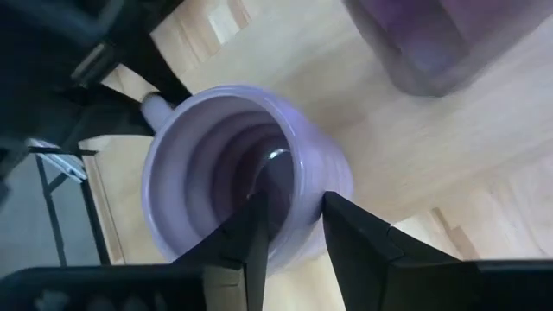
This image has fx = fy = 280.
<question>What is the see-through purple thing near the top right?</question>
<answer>It looks like part of a clear purple plastic container, but only some of it is in view.</answer>
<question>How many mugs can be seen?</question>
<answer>One mug.</answer>
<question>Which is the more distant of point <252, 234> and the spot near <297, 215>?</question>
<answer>the spot near <297, 215></answer>
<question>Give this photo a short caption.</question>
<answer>Robot gripper at the rim of a lilac mug</answer>
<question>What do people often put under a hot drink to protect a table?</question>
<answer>A coaster.</answer>
